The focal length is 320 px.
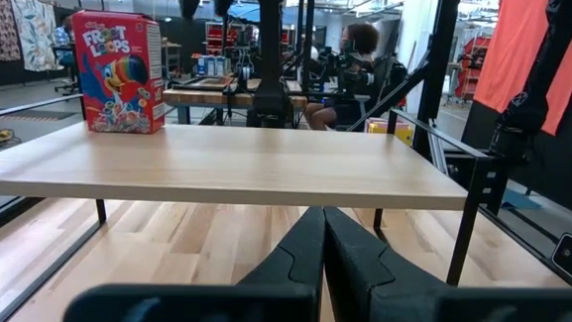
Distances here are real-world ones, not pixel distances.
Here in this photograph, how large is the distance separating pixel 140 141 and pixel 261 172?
154 mm

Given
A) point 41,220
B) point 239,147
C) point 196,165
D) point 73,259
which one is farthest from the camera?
point 41,220

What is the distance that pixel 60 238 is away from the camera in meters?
0.427

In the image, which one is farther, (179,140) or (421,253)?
(421,253)

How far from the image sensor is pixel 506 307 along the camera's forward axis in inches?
1.36

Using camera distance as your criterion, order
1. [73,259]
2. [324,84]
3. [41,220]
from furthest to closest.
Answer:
[324,84] → [41,220] → [73,259]

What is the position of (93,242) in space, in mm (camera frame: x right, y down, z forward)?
(-251, 106, 422)

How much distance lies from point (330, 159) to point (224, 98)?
1.624 metres

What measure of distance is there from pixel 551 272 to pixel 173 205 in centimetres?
54.7

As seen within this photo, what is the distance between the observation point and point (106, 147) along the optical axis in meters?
0.323

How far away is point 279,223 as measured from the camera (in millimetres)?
487

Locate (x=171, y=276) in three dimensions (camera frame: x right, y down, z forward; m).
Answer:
(-0.130, 0.132, 0.365)

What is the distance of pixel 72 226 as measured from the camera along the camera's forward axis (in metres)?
0.454

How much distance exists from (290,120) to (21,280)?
1.799 feet

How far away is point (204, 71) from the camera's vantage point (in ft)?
8.091

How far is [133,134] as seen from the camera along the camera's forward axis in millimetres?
369

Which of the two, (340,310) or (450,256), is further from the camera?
(450,256)

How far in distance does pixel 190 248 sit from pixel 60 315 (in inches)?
5.84

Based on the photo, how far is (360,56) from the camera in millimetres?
1859

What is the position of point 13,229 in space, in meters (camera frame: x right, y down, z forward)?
(-0.371, 0.093, 0.443)

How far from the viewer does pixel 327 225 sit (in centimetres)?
8.8

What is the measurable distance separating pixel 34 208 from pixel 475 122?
3868mm

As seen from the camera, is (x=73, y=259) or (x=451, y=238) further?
(x=451, y=238)
